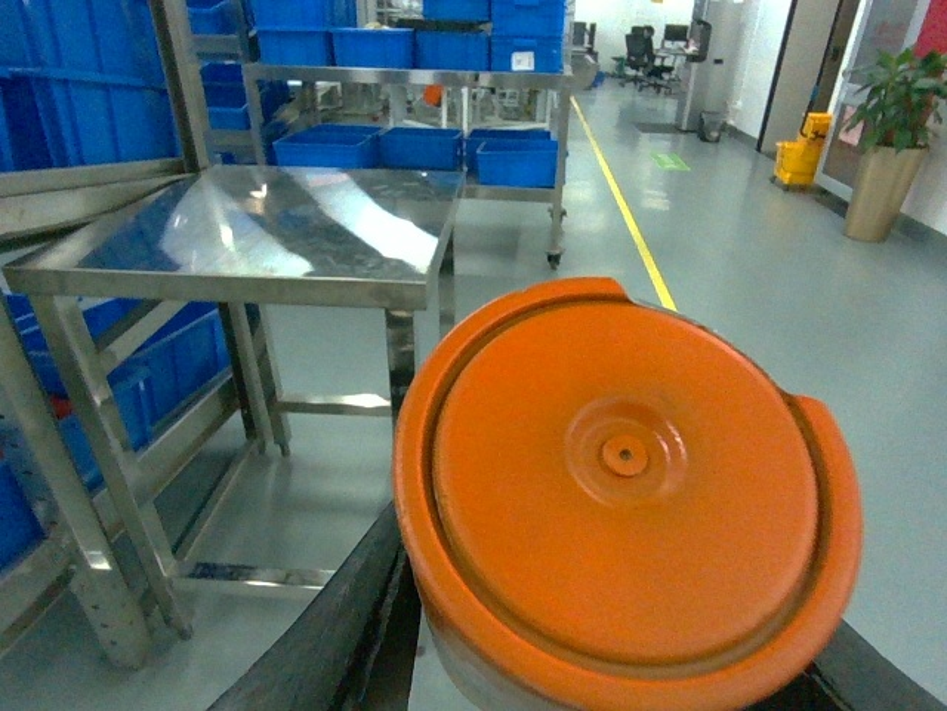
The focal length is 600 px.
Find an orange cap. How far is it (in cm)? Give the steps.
Location: (629, 517)
Endpoints: (416, 381), (824, 642)
Apparent size = √((824 - 416)² + (642 - 381)²) = 484 px
Physical size ≈ 5.1 cm
Distance from the camera = focal length × physical size / apparent size = 600 × 5.1 / 484 = 6.3 cm
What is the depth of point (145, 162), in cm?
112.3
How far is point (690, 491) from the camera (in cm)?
6.6
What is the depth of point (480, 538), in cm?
6.3
